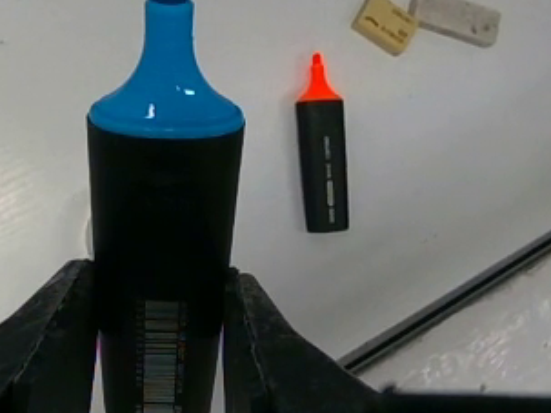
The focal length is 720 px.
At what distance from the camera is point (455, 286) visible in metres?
0.436

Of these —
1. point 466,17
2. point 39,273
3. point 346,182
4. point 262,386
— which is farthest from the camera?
point 466,17

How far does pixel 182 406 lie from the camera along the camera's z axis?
15.2cm

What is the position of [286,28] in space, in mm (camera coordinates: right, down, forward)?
(5, -101, 410)

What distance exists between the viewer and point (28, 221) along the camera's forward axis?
360 millimetres

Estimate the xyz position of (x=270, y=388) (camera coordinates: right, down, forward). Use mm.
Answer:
(-1, 21, 84)

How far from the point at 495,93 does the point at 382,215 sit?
0.106m

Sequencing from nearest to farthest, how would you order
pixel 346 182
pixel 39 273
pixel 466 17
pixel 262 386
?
pixel 262 386
pixel 39 273
pixel 346 182
pixel 466 17

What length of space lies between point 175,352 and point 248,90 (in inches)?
10.80

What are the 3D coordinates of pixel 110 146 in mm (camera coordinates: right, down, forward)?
(-29, -10, 121)

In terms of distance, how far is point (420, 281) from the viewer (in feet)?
1.408

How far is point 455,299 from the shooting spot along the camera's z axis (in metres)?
0.436

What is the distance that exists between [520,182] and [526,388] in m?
0.122

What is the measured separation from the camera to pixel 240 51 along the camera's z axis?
1.314 ft

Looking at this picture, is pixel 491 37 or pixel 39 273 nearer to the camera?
pixel 39 273

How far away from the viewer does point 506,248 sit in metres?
0.448

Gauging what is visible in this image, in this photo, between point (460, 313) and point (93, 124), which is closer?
point (93, 124)

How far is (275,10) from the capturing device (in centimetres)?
40.8

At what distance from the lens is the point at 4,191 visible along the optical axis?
35.7cm

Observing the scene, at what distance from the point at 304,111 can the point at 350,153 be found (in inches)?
1.56

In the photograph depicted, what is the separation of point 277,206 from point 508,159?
150 mm

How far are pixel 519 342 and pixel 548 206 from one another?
86mm

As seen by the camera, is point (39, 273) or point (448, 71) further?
point (448, 71)
